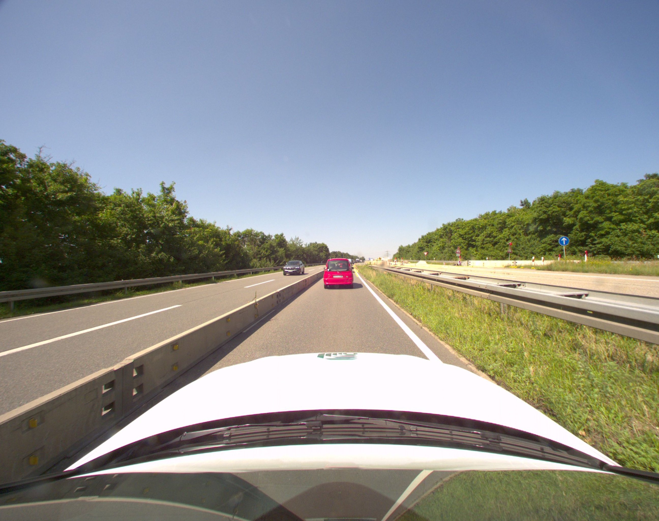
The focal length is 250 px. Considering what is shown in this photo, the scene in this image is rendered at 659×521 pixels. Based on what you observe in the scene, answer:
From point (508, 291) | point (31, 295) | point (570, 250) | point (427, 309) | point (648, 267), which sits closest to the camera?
point (508, 291)

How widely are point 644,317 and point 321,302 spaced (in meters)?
7.69

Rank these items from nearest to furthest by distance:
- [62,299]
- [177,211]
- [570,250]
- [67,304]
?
[67,304]
[62,299]
[177,211]
[570,250]

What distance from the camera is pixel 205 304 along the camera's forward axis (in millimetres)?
9091

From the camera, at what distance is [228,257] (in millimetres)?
30579

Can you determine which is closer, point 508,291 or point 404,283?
point 508,291

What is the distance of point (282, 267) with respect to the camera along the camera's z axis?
40298 mm

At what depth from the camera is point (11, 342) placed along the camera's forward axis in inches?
195

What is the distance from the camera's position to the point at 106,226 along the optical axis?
49.3 feet

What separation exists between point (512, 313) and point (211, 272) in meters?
21.5

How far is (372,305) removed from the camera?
8375 mm

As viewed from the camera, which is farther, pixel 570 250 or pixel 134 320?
pixel 570 250

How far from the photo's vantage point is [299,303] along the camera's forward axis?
915 cm

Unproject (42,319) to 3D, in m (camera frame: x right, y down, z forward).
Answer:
(-8.42, 1.71, 7.12)

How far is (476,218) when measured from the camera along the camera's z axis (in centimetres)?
5745

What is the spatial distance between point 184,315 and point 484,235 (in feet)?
171

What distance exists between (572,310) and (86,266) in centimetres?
1788

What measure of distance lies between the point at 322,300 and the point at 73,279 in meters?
11.1

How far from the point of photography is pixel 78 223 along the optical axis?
547 inches

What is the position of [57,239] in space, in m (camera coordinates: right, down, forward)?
(-11.80, -0.83, 10.51)

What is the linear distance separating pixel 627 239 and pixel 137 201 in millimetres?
44753

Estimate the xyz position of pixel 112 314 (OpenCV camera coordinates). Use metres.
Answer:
(-6.88, 1.69, 7.67)

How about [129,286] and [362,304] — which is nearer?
[362,304]
